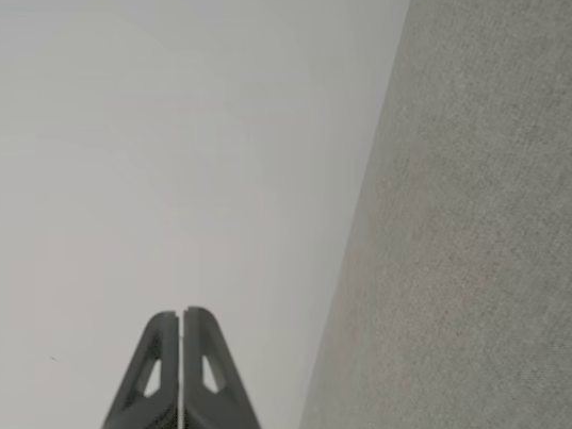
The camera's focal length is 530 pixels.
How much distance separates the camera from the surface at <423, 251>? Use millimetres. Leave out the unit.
314
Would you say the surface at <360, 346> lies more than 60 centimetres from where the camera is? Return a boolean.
False
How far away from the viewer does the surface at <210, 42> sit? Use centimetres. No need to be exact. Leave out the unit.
49
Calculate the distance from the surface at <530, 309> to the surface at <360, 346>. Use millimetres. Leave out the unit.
195
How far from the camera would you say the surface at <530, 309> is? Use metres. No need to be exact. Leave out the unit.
0.22
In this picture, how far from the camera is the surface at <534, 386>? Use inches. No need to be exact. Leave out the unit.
9
